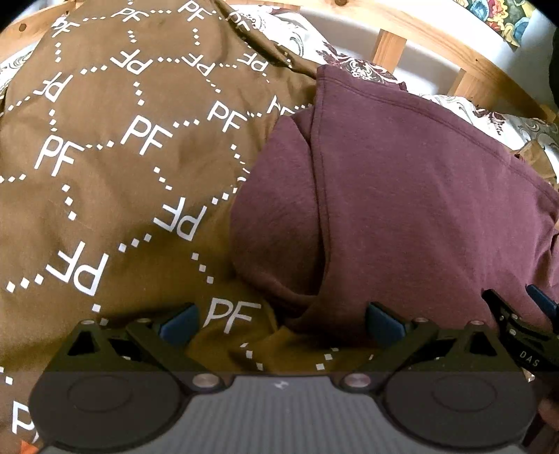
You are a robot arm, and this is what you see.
Compare the spot at 237,208 with the spot at 428,47: which one is closer to the camera? The spot at 237,208
Estimate the real-world distance between the spot at 237,208 and the spot at 238,34. Around 22.9 centimetres
Tell me the distance between the camera and the spot at 238,34. Around 23.1 centimetres
I want the depth gap: how far behind the spot at 176,49 is the spot at 221,41? Around 3.7 centimetres
